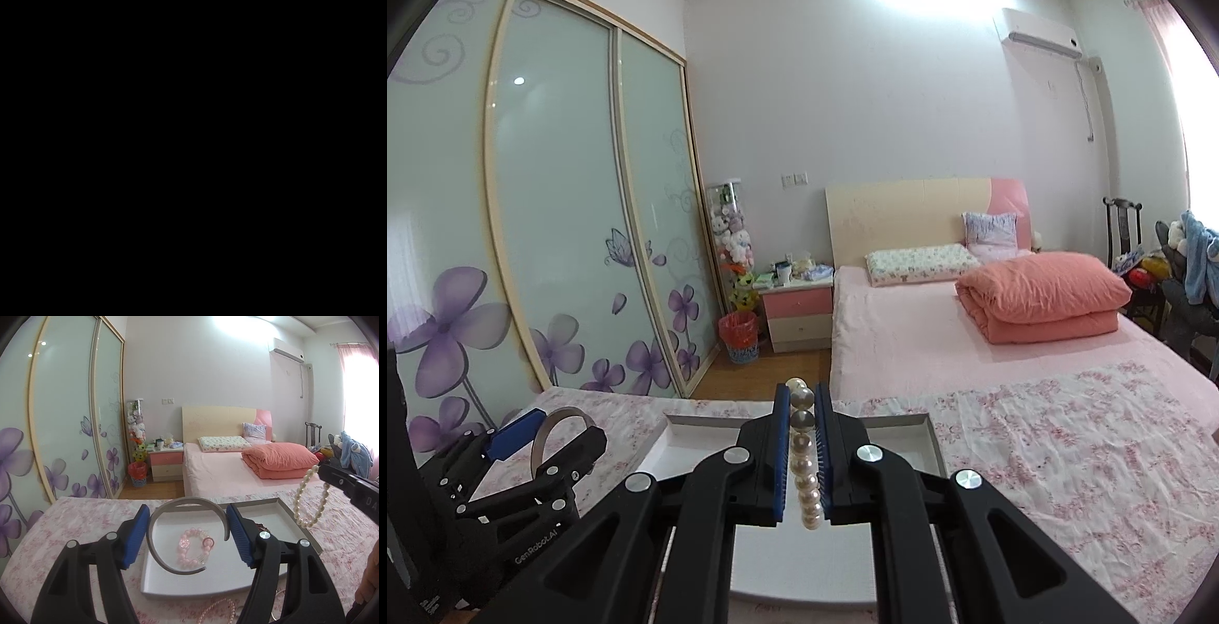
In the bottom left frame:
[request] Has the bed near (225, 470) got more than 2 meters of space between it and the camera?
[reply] nope
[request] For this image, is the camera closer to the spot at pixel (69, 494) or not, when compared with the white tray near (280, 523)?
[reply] nope
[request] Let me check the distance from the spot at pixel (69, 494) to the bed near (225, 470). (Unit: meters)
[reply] 1.35
